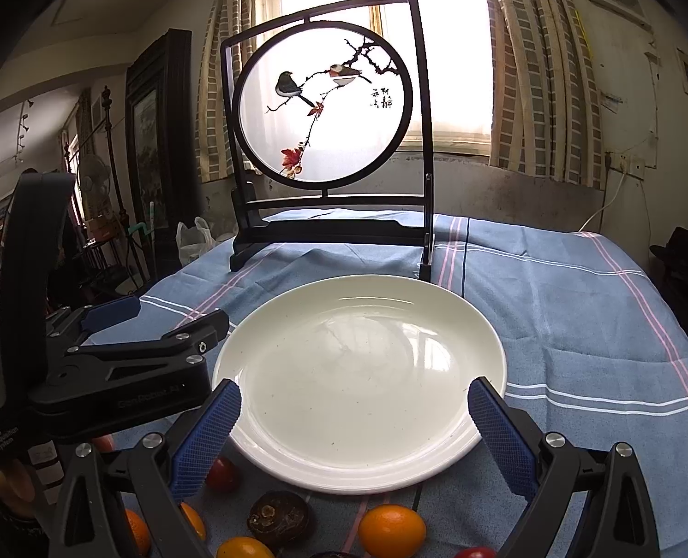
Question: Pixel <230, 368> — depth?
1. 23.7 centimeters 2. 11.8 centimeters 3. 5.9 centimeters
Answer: 1

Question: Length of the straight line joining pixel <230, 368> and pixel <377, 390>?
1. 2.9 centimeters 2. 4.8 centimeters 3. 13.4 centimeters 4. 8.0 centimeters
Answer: 3

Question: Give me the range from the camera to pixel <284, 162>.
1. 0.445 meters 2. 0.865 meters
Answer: 1

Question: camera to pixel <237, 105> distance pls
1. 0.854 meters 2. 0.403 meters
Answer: 2

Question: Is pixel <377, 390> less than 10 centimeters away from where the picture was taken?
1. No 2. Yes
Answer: 1

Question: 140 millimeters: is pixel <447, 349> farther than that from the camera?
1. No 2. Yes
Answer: 2

